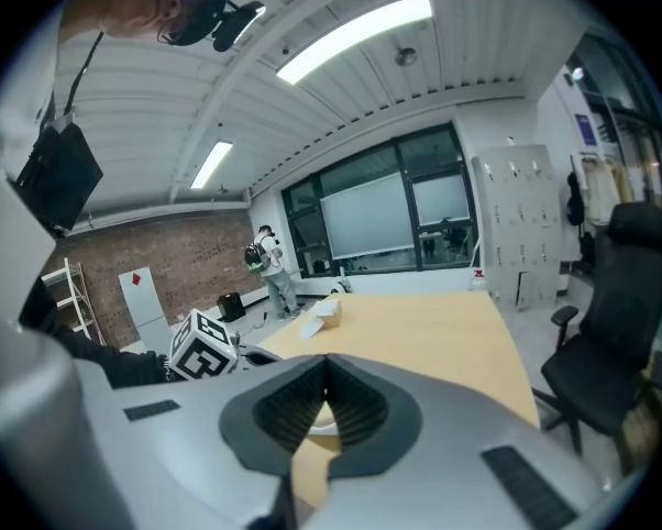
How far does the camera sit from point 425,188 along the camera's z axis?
224.2 centimetres

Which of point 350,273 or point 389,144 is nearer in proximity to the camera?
point 389,144

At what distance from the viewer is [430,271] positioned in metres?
2.369

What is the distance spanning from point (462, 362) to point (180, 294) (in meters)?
4.039

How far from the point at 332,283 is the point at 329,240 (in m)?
0.873

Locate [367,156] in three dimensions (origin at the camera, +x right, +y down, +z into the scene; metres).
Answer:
(0.638, -1.871, 2.572)

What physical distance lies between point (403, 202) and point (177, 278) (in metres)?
4.362

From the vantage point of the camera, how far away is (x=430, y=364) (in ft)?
1.342

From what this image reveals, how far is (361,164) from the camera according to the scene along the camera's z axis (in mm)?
2672

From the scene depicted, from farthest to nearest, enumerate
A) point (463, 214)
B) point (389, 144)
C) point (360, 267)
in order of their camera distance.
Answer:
point (360, 267)
point (389, 144)
point (463, 214)

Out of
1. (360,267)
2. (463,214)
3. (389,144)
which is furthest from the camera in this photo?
(360,267)

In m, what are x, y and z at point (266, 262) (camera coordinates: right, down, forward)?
(-1.002, -0.047, 2.488)

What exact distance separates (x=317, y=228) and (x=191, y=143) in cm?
259.6

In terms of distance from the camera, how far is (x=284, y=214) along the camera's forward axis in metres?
3.652

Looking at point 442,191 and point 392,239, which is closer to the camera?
point 442,191

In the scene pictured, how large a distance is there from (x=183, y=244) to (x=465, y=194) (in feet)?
16.562

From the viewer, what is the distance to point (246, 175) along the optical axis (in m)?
2.985

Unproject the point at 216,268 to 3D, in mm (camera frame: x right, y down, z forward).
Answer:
(-2547, 67, 3246)

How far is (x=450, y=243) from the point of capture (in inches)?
89.71

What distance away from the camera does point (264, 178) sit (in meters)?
3.314

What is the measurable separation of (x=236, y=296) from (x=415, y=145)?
14.123ft

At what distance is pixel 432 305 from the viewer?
744 millimetres
